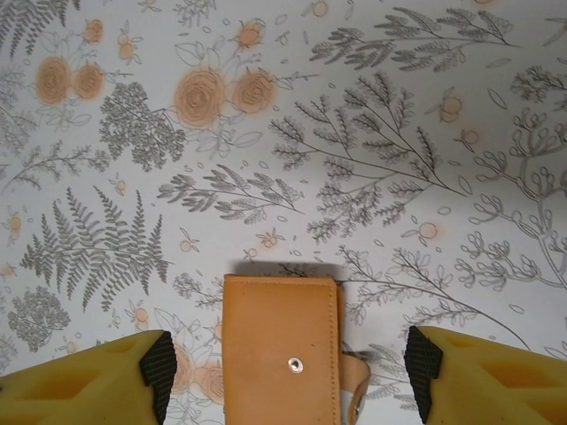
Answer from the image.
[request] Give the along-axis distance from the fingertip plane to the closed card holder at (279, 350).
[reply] about 0.083 m
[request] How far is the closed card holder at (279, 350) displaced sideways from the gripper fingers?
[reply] 0.004 m to the left
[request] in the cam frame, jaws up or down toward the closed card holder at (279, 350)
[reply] down
